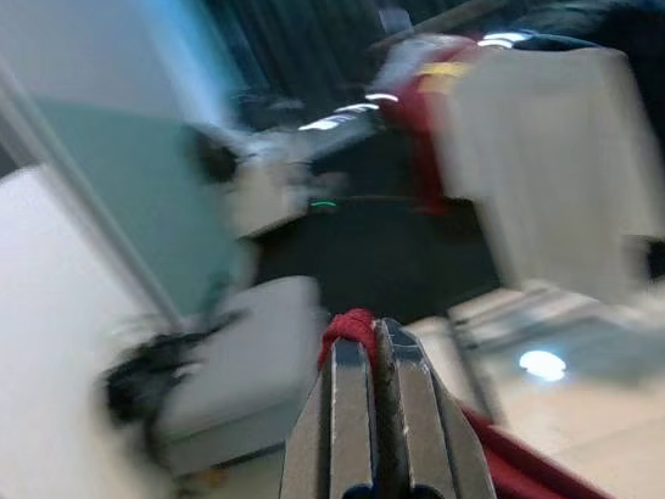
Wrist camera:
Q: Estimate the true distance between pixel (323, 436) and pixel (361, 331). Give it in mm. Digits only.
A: 26
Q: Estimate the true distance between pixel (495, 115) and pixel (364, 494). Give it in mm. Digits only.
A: 1144
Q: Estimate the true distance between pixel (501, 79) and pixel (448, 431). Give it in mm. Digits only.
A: 1060
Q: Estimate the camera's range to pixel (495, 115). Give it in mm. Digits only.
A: 1102
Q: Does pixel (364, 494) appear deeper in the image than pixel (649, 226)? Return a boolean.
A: false
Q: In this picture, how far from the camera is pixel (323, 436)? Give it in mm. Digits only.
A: 75
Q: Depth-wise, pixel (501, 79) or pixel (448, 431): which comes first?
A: pixel (448, 431)
